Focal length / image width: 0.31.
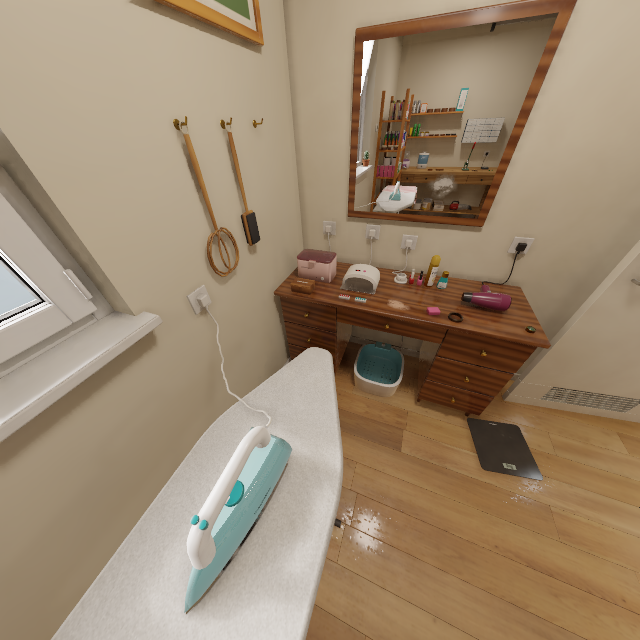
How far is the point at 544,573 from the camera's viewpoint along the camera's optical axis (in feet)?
3.180

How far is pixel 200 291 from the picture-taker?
0.848 meters

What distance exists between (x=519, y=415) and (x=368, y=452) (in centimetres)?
103.9

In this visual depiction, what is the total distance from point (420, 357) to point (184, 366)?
1.526 meters

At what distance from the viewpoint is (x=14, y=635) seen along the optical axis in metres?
0.549

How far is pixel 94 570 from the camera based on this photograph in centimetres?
69.9

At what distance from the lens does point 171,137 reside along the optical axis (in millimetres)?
651

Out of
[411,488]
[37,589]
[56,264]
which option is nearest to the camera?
[56,264]

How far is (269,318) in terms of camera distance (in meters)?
1.389

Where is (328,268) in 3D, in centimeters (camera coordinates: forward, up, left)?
(131.4, 29.7, -4.9)

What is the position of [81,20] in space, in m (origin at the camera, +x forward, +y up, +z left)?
(0.450, 0.592, 0.472)

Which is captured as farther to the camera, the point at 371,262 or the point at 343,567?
the point at 371,262

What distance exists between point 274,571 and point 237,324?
0.882 m

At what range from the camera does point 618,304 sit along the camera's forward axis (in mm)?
1005

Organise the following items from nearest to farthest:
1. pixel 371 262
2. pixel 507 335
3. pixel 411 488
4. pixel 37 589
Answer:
pixel 37 589 < pixel 507 335 < pixel 411 488 < pixel 371 262

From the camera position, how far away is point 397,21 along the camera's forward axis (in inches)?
34.13

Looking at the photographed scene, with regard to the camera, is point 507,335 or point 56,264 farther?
point 507,335

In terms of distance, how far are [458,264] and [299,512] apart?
1419 millimetres

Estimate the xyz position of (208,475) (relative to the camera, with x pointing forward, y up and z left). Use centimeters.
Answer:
(52.3, -35.7, 25.6)

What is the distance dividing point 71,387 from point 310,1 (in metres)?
1.588

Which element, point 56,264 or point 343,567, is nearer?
point 56,264

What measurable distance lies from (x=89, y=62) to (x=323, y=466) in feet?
3.286

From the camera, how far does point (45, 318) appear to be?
20.96 inches
